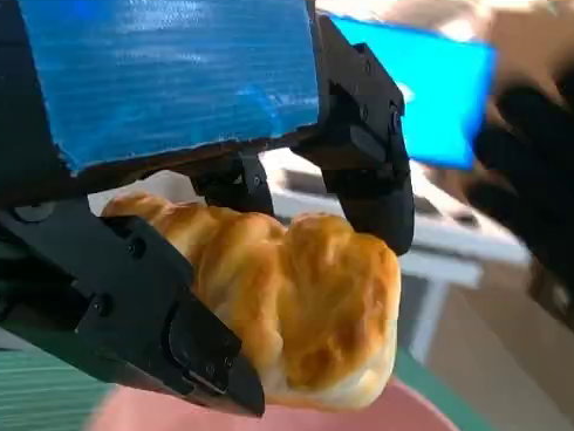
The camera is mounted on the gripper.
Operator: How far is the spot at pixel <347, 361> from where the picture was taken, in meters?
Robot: 0.119 m.
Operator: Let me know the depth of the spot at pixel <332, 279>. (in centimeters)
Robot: 12.6 cm.
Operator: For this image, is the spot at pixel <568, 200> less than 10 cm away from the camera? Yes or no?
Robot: No.
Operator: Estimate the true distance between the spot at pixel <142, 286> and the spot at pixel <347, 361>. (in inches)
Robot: 2.3 in.
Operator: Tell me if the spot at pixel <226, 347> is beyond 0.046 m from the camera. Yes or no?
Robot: Yes.
